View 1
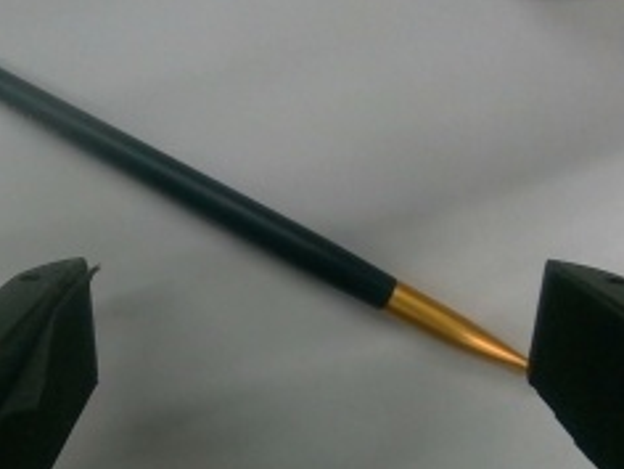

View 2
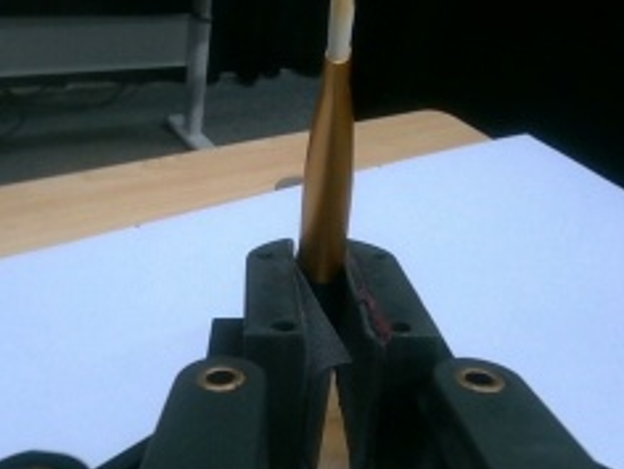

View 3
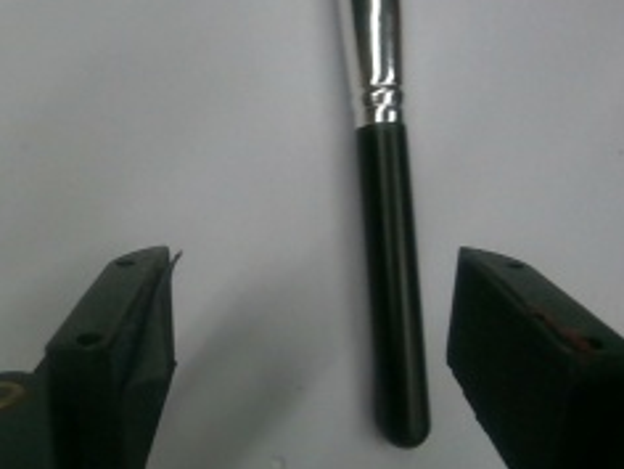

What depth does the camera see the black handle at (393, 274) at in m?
0.133m.
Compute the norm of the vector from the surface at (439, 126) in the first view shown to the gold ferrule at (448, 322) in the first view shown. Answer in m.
0.041m.
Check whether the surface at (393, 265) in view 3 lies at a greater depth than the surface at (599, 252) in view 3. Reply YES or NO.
NO.
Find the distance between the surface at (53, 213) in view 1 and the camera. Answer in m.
0.108m.
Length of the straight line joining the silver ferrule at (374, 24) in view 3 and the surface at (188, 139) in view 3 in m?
0.052m.
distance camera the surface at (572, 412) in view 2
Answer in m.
0.290m.
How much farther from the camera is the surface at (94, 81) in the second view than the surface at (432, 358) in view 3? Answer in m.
1.924m.
